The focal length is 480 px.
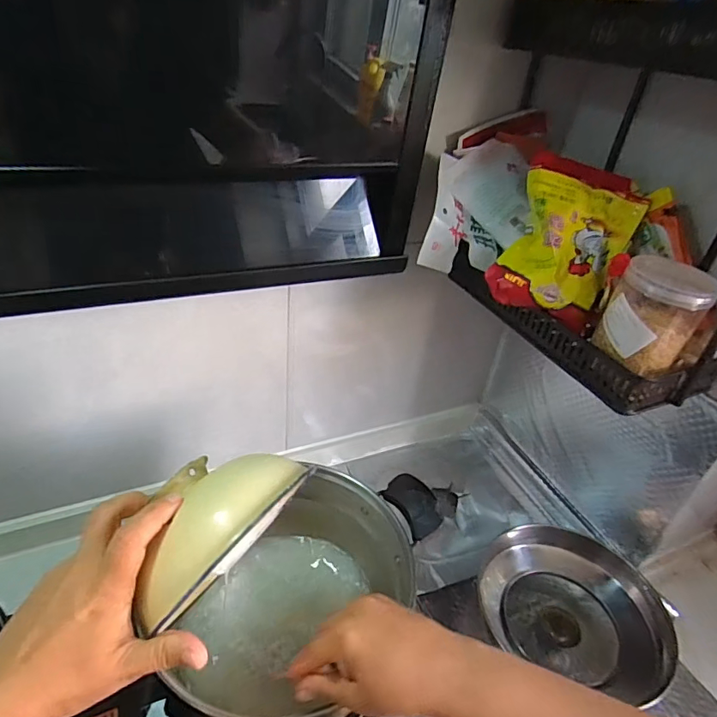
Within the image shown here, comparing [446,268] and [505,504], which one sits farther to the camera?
[505,504]

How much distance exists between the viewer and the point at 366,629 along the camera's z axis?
0.329 meters

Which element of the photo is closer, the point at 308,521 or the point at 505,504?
the point at 308,521

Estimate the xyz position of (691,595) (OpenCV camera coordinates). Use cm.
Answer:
(52.9, 37.7, 76.4)

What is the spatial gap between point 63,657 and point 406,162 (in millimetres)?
531

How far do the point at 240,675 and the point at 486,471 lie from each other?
1.884 ft

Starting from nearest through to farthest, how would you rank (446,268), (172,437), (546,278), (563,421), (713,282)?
(713,282), (546,278), (446,268), (172,437), (563,421)

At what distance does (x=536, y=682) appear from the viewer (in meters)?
0.310

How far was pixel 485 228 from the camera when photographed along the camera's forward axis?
2.089 ft

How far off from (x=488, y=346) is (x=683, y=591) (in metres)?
0.511

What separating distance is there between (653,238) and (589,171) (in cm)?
11.2

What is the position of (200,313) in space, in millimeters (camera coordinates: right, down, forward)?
(-209, -60, 637)

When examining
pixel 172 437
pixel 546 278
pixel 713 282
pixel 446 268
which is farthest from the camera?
pixel 172 437

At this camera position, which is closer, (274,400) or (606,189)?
(606,189)

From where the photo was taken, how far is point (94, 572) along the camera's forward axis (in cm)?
30.5

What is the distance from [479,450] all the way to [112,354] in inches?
27.63

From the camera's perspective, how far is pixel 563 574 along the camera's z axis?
71.9 cm

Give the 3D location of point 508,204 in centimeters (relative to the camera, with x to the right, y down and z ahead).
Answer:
(19.5, -20.1, 62.7)

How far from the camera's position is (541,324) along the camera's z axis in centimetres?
59.0

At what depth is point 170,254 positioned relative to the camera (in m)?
1.091

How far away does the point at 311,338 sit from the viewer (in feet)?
2.470

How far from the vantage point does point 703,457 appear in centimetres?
61.3

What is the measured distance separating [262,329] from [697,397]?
0.575m
